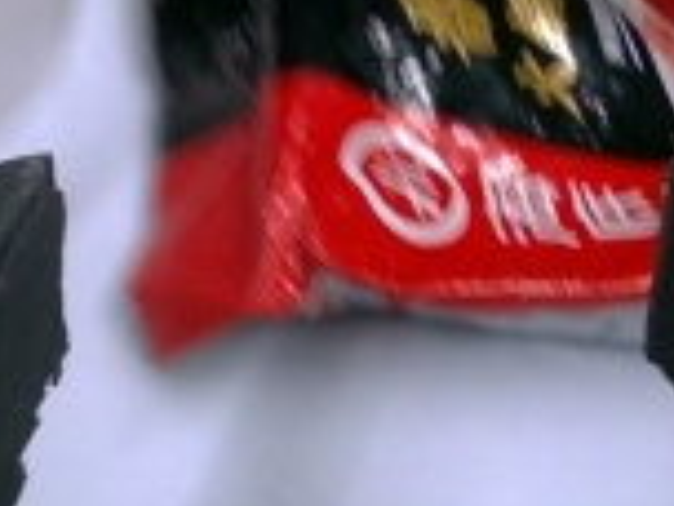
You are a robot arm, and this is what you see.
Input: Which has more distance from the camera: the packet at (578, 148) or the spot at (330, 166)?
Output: packet at (578, 148)
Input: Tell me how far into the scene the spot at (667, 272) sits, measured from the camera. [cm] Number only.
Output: 10.0
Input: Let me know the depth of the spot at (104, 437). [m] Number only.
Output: 0.171
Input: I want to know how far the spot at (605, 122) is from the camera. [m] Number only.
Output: 0.220
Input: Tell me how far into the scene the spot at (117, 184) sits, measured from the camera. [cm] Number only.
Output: 20.8
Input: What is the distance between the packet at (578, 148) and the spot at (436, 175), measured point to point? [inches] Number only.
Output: 1.6
